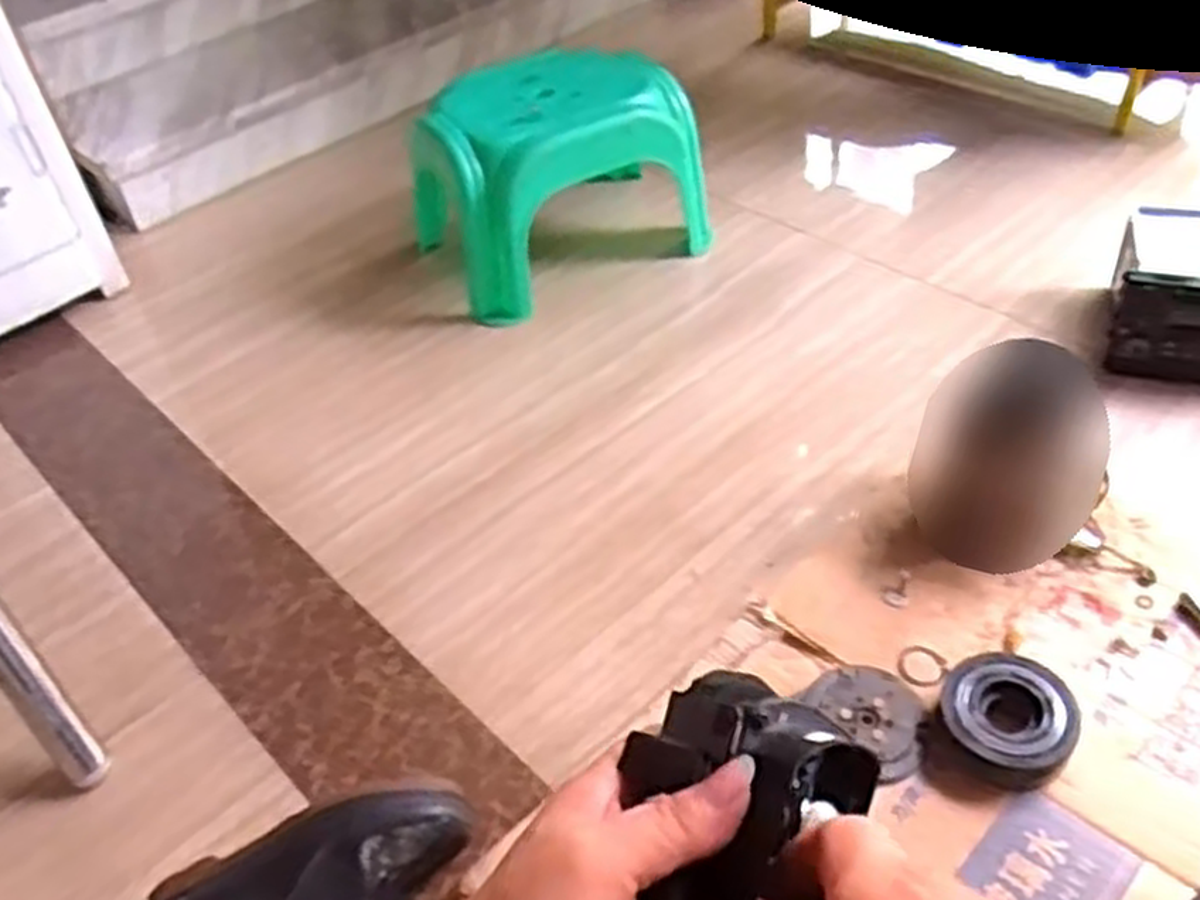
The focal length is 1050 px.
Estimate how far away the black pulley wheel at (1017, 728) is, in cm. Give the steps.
Opposite edges: (936, 715), (1081, 715)
Actual size ≈ 11.6 cm
Apparent size = 1081 - 936 = 145 px
Depth = focal length · actual size / apparent size = 1050 · 11.6 / 145 = 84.0 cm
